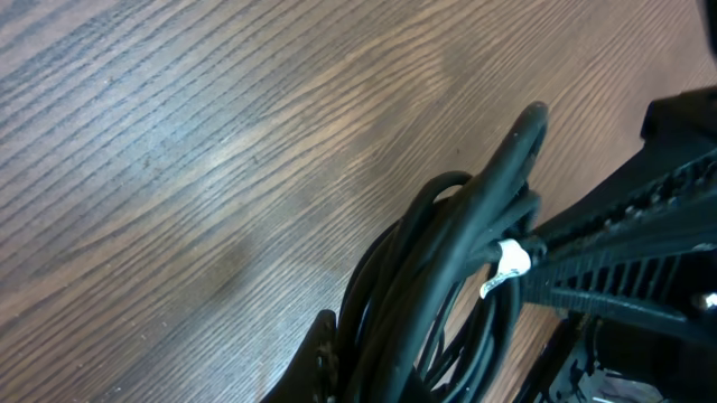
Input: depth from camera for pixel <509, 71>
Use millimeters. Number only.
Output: 372
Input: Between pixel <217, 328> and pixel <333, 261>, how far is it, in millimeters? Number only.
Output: 91
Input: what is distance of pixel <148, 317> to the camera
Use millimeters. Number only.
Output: 219
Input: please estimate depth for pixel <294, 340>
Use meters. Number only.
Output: 0.263
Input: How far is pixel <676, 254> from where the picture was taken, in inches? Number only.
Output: 4.9
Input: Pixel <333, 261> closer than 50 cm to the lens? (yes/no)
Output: yes
